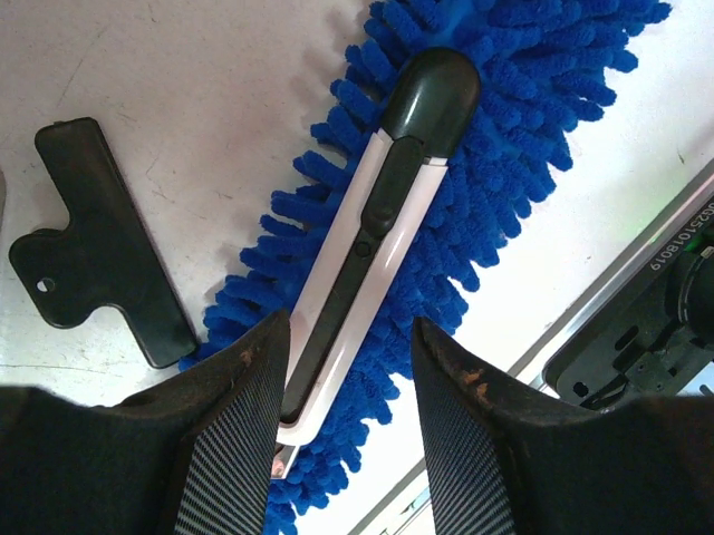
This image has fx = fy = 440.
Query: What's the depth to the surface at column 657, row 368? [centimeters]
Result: Estimated at 23.5 cm.
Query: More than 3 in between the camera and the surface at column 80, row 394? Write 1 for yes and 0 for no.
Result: 1
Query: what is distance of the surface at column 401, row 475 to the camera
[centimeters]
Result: Somewhere near 23.5 cm.
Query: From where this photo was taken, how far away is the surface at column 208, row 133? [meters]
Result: It's 0.170 m away.
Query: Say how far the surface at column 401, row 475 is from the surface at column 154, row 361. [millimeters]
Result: Just about 140 mm.
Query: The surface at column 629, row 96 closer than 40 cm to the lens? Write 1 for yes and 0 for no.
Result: 1
